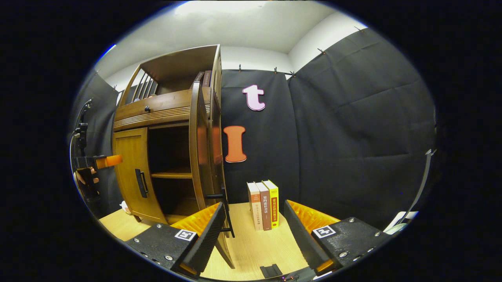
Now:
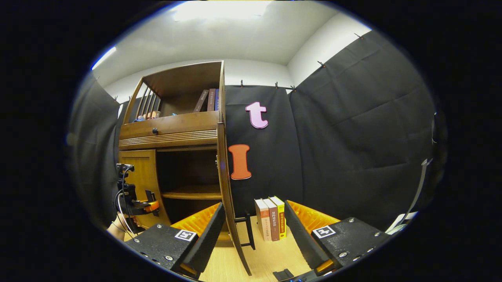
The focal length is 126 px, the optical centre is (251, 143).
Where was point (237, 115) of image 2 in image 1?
[234, 97]
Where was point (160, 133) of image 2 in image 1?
[153, 110]
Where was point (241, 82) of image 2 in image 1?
[239, 66]
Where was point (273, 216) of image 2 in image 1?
[265, 201]
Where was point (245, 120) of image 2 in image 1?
[242, 102]
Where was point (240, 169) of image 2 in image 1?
[234, 152]
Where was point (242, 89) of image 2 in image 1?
[240, 72]
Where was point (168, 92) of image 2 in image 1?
[164, 76]
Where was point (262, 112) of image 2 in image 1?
[259, 95]
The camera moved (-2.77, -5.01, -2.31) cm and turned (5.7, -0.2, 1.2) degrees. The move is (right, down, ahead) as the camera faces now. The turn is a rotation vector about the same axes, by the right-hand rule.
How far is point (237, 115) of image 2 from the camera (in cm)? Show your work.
Match in image 1: (234, 97)
Lens distortion: too large to triangulate
Estimated depth ≈ 89.3 cm
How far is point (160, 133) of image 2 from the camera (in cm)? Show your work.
Match in image 1: (153, 110)
Lens distortion: too large to triangulate
Estimated depth ≈ 37.9 cm
